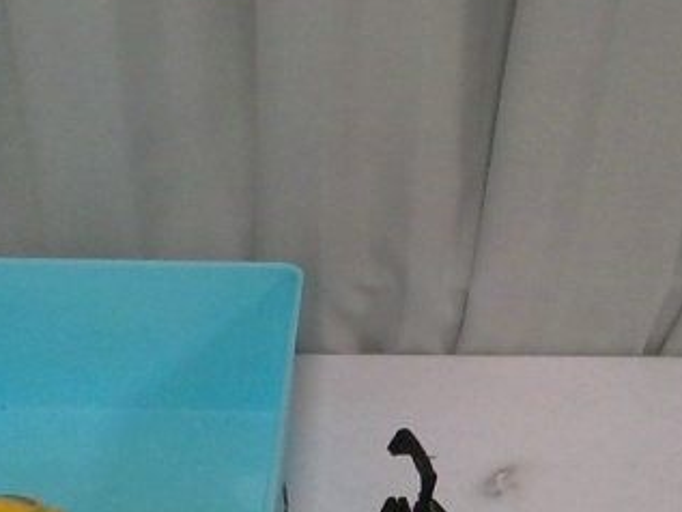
**depth from camera for pixel column 295, row 287
Answer in a sentence.**
Pixel column 295, row 287 appears at a camera distance of 19 inches.

**Pixel column 91, row 198 — depth? Answer in a sentence.**
From the lens, pixel column 91, row 198 is about 20 inches away.

**Tell me how far into the scene pixel column 31, row 235 sits, measured from the camera. Answer in a sentence.**
From the lens, pixel column 31, row 235 is about 21 inches away.

**Q: distance between pixel column 295, row 287 and pixel column 317, row 31? Answer in a sentence.**
The actual distance between pixel column 295, row 287 and pixel column 317, row 31 is close to 5 inches.

**Which one is more distant from the lens: pixel column 420, row 293 or pixel column 188, row 61? Answer in a sentence.**
Comparing pixel column 420, row 293 with pixel column 188, row 61, the object at greater depth is pixel column 420, row 293.

**Find the depth of pixel column 317, row 31. Answer in a sentence.**
In this image, the depth of pixel column 317, row 31 is roughly 18 inches.

**Give me the range from the camera to pixel column 347, row 89. Answer in a sentence.**
The distance between the lens and pixel column 347, row 89 is 19 inches.

